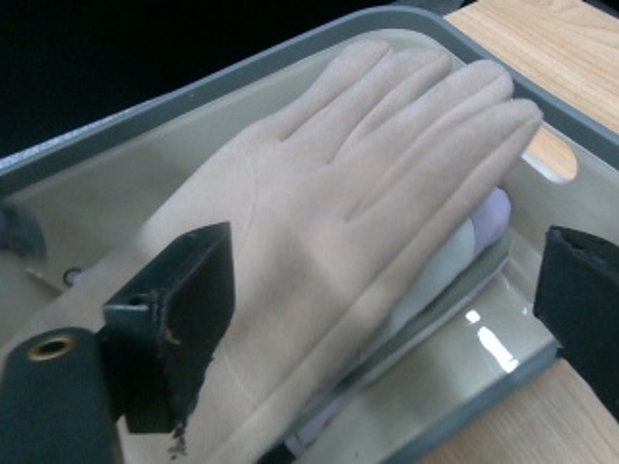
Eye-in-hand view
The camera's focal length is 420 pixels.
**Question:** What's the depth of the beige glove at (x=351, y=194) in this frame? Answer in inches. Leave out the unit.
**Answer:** 5.4

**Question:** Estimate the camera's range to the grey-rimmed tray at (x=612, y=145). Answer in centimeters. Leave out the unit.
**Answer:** 15.3

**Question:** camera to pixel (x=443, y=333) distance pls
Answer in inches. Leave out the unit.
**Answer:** 8.2

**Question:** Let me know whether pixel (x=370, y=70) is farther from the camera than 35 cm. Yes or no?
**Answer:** no

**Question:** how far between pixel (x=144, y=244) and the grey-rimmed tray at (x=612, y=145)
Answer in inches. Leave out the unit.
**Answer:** 7.0

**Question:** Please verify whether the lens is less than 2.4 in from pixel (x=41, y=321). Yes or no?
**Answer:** no

